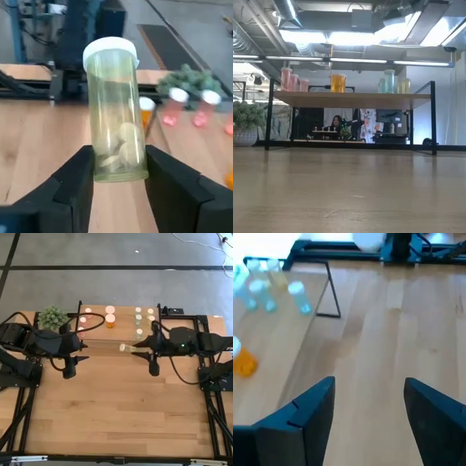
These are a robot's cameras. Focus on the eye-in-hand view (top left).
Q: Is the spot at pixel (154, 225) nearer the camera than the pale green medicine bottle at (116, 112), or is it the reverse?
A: pale green medicine bottle at (116, 112)
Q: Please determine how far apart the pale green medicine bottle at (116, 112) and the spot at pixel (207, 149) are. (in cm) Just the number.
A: 31
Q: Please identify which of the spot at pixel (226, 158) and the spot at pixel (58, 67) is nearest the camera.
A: spot at pixel (226, 158)
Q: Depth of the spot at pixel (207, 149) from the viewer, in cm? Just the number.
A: 38
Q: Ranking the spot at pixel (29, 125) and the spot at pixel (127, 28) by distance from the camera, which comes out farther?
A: spot at pixel (127, 28)
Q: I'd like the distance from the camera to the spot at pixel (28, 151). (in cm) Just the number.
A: 50
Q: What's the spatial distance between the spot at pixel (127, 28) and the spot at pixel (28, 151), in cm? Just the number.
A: 326
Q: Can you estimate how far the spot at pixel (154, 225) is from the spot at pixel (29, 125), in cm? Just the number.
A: 36
